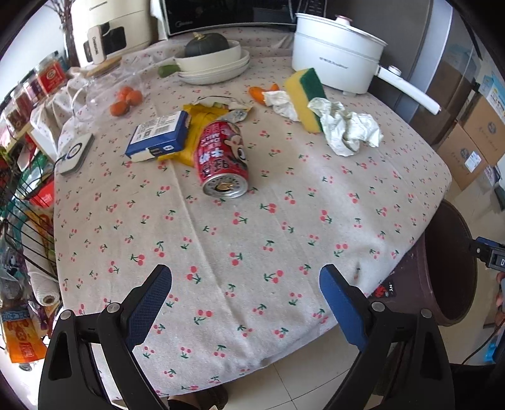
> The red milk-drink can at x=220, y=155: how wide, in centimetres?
About 5.3 cm.
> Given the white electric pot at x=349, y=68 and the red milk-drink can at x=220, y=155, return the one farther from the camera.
That would be the white electric pot.
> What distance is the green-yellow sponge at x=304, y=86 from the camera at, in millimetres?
About 201 mm.
